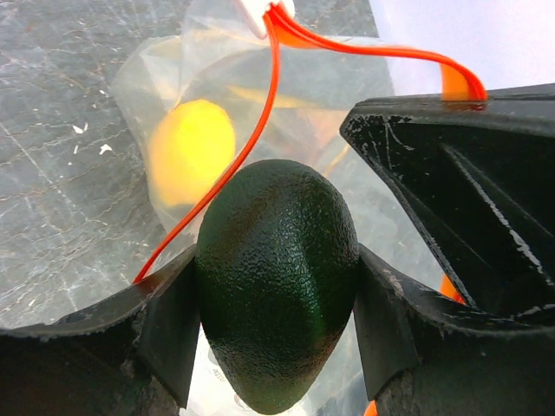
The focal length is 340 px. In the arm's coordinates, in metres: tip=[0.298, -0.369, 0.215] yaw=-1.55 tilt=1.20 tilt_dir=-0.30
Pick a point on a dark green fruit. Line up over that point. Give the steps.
Dark green fruit: at (276, 259)
Spot straight below the gripper: (277, 251)
Error right in the image ≈ -0.027 m
Error up in the image ≈ -0.006 m
Image right, in the arm's axes = (cos(yaw), sin(yaw)) = (cos(-1.55), sin(-1.55)) = (0.021, -1.000)
Image up, in the arm's axes = (-sin(yaw), cos(yaw)) = (1.000, 0.021)
Move = error right · image right + error up · image up = -0.027 · (0.021, -1.000) + (-0.006) · (1.000, 0.021) = (-0.007, 0.027) m
New position = tip + move = (0.298, -0.369) + (-0.007, 0.027) = (0.291, -0.342) m
Distance to move = √((-0.007)² + 0.027²) = 0.028 m
Already lined up (within 0.02 m)? 0.028 ≥ 0.02, so no
